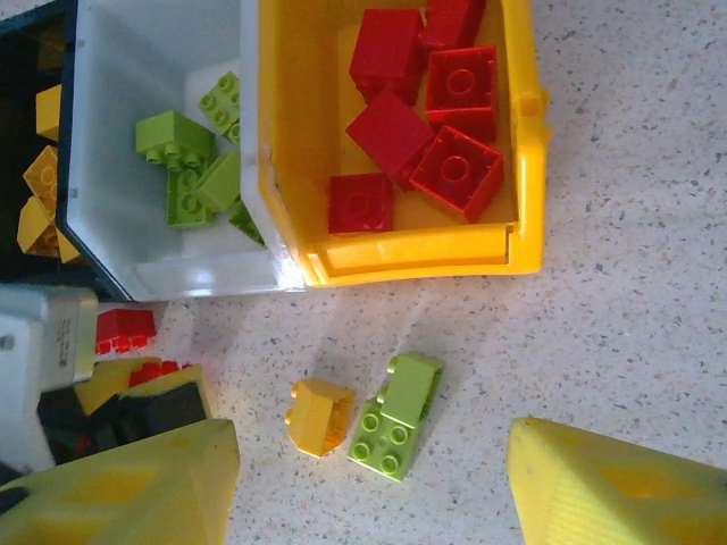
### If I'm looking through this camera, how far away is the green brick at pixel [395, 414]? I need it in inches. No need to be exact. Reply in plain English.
That's 9 inches.

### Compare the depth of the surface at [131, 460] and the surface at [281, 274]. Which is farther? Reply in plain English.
The surface at [281, 274] is the more distant one.

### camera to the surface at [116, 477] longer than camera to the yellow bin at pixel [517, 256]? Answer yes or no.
no

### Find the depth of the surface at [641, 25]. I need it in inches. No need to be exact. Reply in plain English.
Around 9 inches.

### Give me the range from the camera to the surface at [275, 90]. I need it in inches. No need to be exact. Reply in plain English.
About 8 inches from the camera.

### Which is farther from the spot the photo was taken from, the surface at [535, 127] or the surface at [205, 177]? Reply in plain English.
The surface at [205, 177], by depth.

